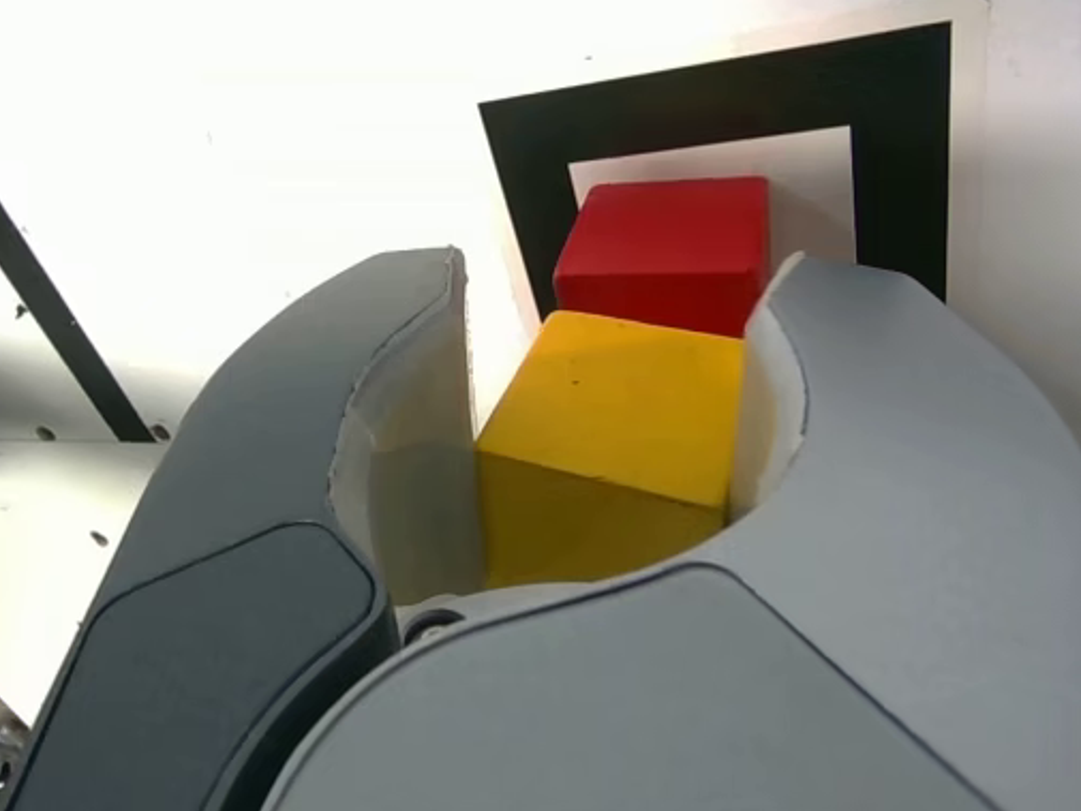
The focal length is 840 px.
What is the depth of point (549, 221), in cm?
20.9
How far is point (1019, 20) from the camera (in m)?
0.152
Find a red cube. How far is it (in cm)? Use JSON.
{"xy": [666, 251], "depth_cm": 16.9}
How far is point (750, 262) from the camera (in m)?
0.160
